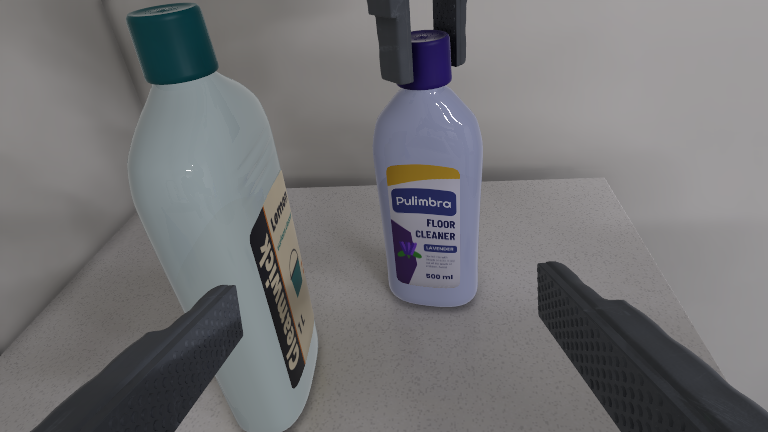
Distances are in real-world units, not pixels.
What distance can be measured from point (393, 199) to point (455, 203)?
0.165ft

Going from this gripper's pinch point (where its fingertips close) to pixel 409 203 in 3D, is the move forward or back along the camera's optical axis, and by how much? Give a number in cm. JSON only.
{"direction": "forward", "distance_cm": 17.8}

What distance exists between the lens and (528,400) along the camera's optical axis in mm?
356

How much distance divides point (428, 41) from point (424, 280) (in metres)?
0.20

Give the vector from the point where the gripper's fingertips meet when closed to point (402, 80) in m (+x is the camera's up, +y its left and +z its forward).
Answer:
(0.128, -0.011, 0.116)

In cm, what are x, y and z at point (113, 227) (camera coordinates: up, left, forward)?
(-1.5, 34.3, 60.3)

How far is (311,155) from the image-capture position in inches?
27.05

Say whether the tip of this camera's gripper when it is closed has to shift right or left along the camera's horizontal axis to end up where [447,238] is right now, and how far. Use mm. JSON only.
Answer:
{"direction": "right", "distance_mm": 51}

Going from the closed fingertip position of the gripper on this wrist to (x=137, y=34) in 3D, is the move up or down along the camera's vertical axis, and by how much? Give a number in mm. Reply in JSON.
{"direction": "up", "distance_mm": 123}

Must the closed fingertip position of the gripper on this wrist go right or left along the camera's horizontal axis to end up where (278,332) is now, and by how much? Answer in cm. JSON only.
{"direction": "left", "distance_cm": 6.9}

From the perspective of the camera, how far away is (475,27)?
1.873ft

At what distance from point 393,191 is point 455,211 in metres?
0.05

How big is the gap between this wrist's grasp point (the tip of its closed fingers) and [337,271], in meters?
0.30

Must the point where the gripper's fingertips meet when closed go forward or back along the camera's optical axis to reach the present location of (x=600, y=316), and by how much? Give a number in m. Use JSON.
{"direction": "back", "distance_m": 0.061}

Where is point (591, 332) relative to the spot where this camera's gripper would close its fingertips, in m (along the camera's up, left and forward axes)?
(0.001, -0.061, -0.063)

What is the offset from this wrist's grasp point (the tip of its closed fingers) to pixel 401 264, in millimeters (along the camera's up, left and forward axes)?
(-7, -14, 219)

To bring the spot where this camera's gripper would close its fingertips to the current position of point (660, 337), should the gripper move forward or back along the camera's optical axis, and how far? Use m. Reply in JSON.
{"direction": "back", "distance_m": 0.077}

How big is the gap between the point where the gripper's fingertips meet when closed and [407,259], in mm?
213

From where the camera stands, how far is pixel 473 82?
60.8cm

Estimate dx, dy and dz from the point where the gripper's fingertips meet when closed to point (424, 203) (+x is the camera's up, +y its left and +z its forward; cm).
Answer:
(4.6, -3.1, 17.4)
